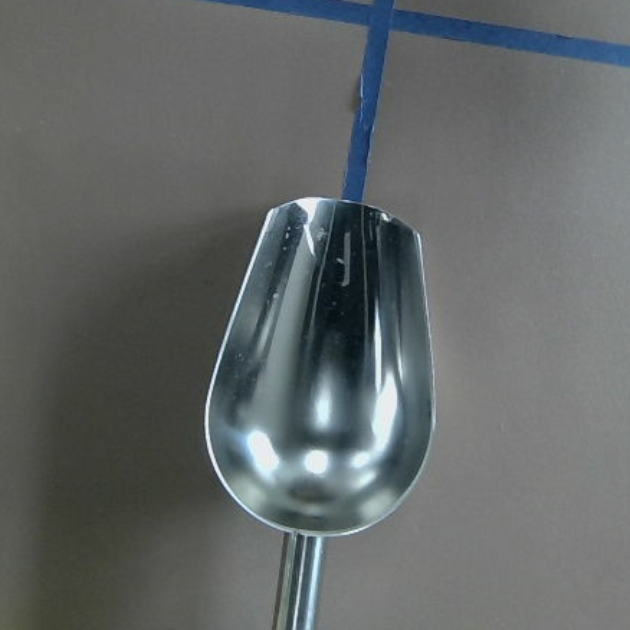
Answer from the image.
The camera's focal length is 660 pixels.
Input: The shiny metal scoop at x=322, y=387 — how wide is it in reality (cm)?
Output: Something like 9.8 centimeters.
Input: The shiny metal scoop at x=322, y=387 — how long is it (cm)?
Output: I make the shiny metal scoop at x=322, y=387 about 14.6 centimeters.
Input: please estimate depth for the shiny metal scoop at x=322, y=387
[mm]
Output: It's about 292 millimeters away.
